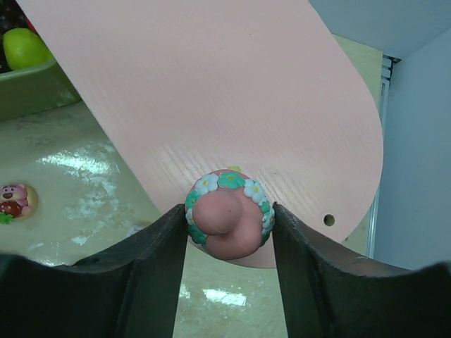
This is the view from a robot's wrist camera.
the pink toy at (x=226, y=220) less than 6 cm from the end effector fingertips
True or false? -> True
